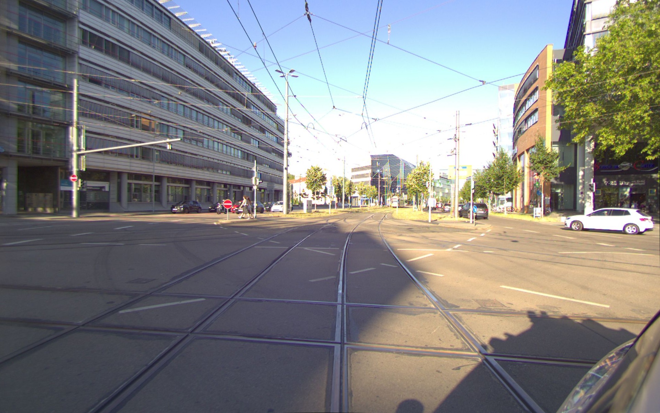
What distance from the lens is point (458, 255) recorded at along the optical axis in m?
9.45

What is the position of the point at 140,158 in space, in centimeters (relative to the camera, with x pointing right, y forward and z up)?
(-2100, 3871, 485)

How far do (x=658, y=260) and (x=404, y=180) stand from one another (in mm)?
44701

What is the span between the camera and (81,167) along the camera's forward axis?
1177 inches

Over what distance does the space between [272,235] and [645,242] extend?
1481 centimetres

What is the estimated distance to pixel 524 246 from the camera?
1172 cm

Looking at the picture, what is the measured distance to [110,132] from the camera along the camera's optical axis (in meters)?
35.0

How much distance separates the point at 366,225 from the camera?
68.5ft

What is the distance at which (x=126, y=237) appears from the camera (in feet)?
43.7

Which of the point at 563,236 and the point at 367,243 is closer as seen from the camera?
the point at 367,243

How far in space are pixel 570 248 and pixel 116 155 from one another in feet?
129

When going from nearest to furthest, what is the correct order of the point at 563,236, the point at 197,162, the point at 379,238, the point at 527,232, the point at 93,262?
the point at 93,262 → the point at 379,238 → the point at 563,236 → the point at 527,232 → the point at 197,162

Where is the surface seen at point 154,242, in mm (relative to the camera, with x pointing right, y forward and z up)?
(-5967, 11929, -1354)

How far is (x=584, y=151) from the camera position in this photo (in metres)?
44.1

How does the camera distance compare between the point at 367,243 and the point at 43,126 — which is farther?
the point at 43,126

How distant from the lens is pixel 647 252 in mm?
10477

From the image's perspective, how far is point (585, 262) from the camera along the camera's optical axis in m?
8.67

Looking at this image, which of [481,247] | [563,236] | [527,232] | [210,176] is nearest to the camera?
[481,247]

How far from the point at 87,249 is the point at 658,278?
554 inches

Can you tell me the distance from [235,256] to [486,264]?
640 centimetres

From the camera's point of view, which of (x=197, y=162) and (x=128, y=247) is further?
(x=197, y=162)

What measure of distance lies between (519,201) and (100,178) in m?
72.6

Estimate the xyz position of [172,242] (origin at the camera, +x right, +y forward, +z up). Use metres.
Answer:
(-5.45, 12.16, -1.35)
